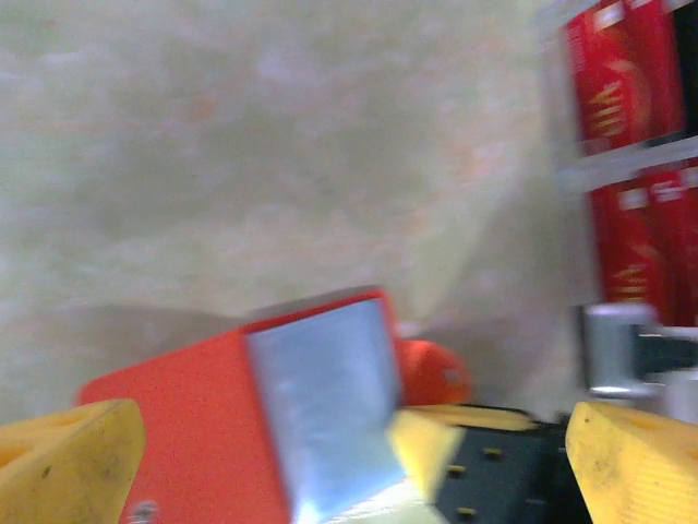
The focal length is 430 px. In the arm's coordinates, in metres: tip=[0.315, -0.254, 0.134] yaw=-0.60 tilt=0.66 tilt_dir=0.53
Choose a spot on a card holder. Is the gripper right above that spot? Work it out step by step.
Card holder: pixel (195, 426)
Going straight down, the gripper lands at: (280, 342)
Offset right in the image ~ -0.036 m
Offset up in the image ~ -0.033 m
Image right, in the arm's axes = (cos(yaw), sin(yaw)) = (cos(-0.60), sin(-0.60)) = (0.825, -0.565)
Image up, in the arm's axes = (-sin(yaw), cos(yaw)) = (0.565, 0.825)
Move = offset right * image right + offset up * image up = -0.036 * (0.825, -0.565) + (-0.033) * (0.565, 0.825) = (-0.048, -0.007) m
New position = tip + move = (0.315, -0.254) + (-0.048, -0.007) = (0.267, -0.261) m
Distance to move = sqrt((-0.048)**2 + (-0.007)**2) = 0.049 m
Lined up (within 0.02 m)? 0.049 >= 0.02, so no
